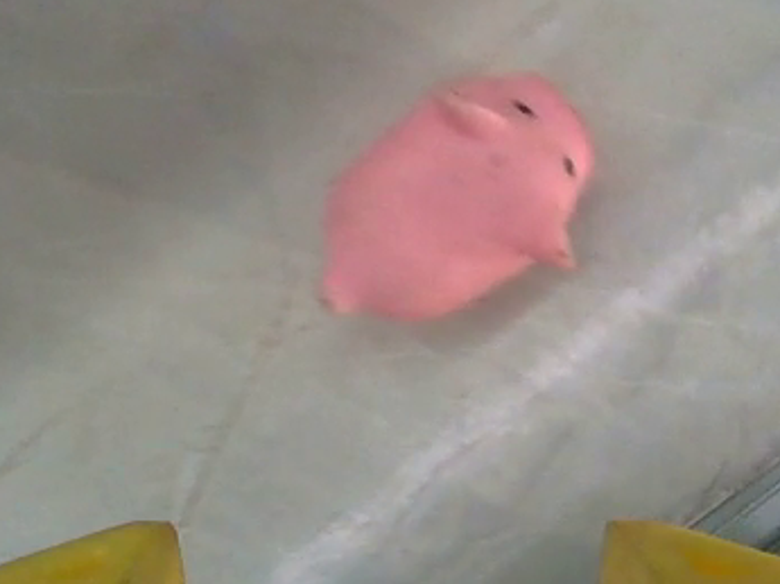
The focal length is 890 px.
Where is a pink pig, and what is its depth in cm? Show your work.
Position in the image: (464, 198)
Opposite edges: (326, 243), (591, 146)
Size in pixels = sqrt((591 - 326)^2 + (243 - 146)^2) = 282 px
True size: about 4.4 cm
Distance = focal length * true size / size in pixels = 890 * 4.4 / 282 = 13.9 cm
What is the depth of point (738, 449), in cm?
16.5
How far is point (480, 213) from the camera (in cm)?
13.2
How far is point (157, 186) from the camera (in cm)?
15.6
